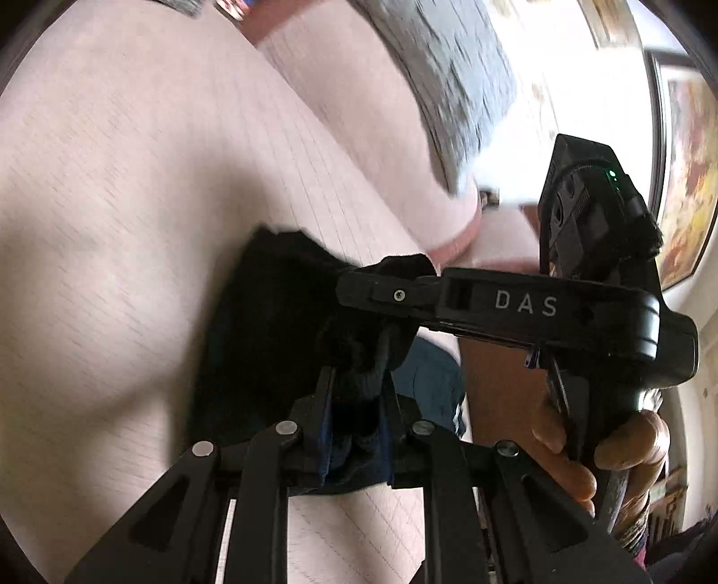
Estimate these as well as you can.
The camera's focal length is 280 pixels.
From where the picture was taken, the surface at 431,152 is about 49.4 cm away.
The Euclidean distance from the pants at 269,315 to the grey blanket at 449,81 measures 50.1 cm.
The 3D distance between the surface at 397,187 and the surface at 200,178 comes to 45.2 cm.
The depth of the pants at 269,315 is 15.7 cm.
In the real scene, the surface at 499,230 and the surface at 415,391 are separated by 70.2 cm, point to point.
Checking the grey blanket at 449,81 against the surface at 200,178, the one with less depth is the surface at 200,178.
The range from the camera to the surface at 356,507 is 19.5 cm.
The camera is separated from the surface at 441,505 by 4.6 cm.
